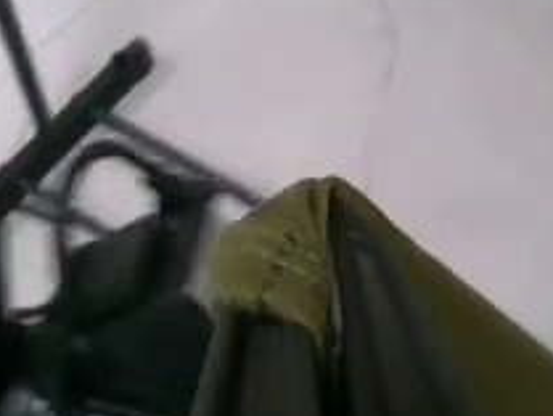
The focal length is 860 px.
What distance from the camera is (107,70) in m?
1.172

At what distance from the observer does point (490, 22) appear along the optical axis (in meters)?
1.280

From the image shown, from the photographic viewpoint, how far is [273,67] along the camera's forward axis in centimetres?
123.0

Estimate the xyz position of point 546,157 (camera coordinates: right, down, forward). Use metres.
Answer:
(0.350, -0.064, 1.149)

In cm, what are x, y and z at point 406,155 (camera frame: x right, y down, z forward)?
(16.8, -6.8, 114.9)

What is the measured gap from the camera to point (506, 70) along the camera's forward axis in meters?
1.232

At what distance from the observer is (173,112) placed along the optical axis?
1.186m

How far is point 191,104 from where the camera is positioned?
3.911 feet

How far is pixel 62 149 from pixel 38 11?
0.275 metres

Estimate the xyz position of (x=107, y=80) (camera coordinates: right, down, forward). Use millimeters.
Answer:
(-229, -170, 1163)

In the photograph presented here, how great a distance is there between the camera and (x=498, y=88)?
1214 millimetres

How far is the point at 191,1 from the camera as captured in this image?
1.302m

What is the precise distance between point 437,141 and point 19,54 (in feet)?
1.787

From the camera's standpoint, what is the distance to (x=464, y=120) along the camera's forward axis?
3.876 feet
